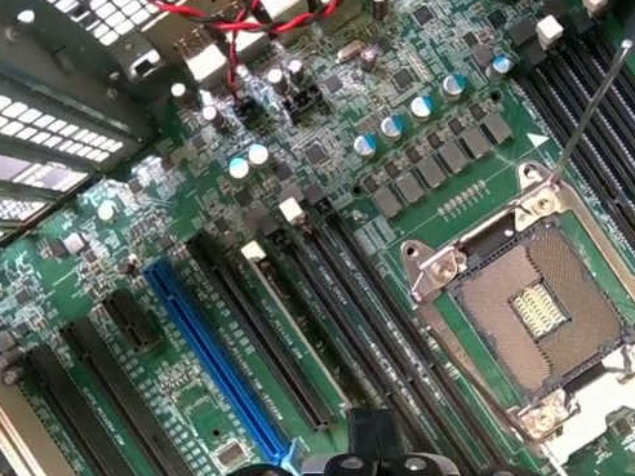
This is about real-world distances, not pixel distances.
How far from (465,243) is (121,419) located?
6.03 inches

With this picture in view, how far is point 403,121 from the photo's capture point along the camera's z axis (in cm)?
20.2

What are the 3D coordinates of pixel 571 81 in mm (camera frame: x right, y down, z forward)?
(99, -61, 193)

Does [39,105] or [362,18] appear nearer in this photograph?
[39,105]

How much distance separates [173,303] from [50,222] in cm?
6.5

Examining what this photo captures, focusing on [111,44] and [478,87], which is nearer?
[111,44]

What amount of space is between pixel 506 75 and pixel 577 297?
0.092m

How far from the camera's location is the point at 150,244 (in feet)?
0.688

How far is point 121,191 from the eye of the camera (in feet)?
0.691

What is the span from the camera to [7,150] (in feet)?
0.494

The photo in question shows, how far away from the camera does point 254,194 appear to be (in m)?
0.207

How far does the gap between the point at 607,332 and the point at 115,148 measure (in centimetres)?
20.4

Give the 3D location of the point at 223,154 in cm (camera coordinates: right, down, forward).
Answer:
(-3.8, -3.4, 20.8)

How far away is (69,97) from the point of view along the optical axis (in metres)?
0.148

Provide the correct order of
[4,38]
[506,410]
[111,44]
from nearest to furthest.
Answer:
[4,38], [111,44], [506,410]

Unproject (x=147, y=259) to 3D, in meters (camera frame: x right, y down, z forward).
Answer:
(-0.069, 0.009, 0.210)

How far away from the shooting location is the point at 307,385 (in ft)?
0.653

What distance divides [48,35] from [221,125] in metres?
0.072

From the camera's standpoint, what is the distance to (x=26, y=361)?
20.1 cm

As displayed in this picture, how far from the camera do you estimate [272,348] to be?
7.72 inches

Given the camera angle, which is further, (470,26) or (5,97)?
(470,26)

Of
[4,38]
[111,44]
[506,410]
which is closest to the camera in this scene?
[4,38]
